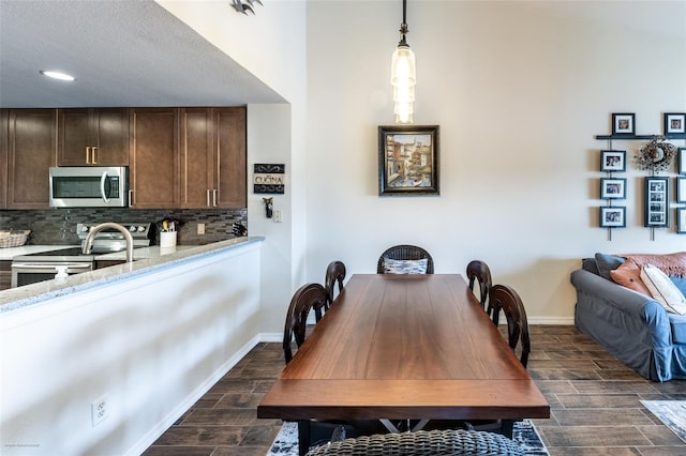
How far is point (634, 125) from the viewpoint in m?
3.81

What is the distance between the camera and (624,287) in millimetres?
3180

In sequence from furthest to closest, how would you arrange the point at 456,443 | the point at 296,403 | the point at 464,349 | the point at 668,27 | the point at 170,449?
the point at 668,27
the point at 170,449
the point at 464,349
the point at 296,403
the point at 456,443

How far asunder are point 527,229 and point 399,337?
2.91 m

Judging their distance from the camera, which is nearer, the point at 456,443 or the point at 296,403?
the point at 456,443

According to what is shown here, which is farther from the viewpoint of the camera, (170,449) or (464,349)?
(170,449)

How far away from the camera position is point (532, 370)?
2938 millimetres

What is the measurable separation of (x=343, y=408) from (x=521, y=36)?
415 centimetres

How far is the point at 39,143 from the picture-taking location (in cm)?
366

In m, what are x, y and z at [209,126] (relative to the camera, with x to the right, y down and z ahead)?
(-1.26, -0.96, 3.60)

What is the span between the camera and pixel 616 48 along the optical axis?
384 centimetres

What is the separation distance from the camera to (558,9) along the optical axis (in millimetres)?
3826

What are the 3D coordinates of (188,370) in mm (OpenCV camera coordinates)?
(-996, 920, 2447)

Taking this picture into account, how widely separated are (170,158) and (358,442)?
3.58 m

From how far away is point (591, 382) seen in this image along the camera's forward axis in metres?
2.74

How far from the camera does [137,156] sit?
3656mm

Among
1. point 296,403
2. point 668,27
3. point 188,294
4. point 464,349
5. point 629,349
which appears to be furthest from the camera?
point 668,27

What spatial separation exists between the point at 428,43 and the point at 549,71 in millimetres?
1259

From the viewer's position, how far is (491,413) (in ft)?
3.43

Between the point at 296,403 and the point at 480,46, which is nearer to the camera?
the point at 296,403

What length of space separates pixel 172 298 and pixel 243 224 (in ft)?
5.67

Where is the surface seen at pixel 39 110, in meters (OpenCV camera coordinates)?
(-2.91, -1.12, 3.64)

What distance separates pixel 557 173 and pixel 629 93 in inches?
41.9
